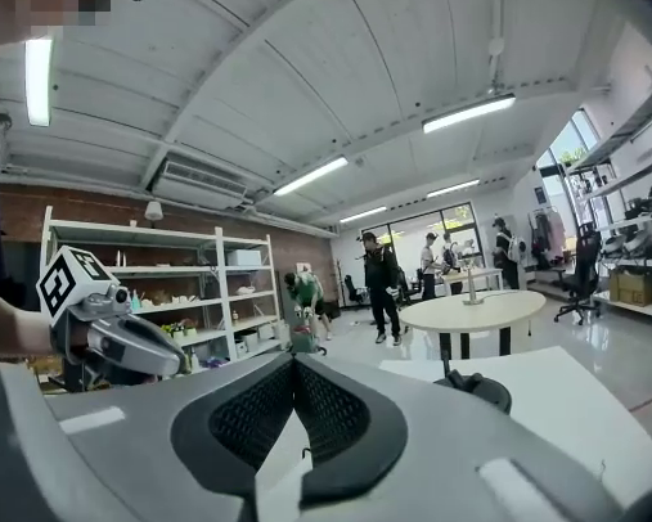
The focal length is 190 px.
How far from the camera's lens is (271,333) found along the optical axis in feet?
10.89

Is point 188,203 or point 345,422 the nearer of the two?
point 345,422

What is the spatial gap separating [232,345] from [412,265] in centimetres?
501.3

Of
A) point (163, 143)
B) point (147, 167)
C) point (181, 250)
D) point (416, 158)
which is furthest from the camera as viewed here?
point (416, 158)

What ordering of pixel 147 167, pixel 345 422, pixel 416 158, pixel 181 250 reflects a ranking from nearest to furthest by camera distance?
pixel 345 422 < pixel 147 167 < pixel 181 250 < pixel 416 158

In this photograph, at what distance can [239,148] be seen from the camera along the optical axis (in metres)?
2.11

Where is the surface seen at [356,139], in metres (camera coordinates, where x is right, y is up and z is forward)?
(0.463, 1.657, 2.435)

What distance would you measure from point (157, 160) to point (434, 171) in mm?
4691

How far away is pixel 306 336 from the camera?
2650 millimetres

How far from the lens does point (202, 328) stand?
7.999 ft

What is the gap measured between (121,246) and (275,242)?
120.69 inches

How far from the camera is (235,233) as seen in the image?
3412 mm

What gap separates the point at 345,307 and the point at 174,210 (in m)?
5.41

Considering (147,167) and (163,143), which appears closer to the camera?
(163,143)

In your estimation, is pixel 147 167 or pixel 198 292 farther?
pixel 198 292

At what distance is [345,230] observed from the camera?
242.59 inches

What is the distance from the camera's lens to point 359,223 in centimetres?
603.3

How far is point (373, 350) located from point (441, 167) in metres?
3.65

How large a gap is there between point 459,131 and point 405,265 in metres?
3.78

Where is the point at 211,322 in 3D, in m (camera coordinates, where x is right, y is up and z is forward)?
(-1.737, -0.963, 2.614)

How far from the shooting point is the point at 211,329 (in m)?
2.35

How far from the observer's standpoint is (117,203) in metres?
1.62

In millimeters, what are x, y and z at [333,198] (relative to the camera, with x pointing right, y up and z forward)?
(195, 1417, 4345)
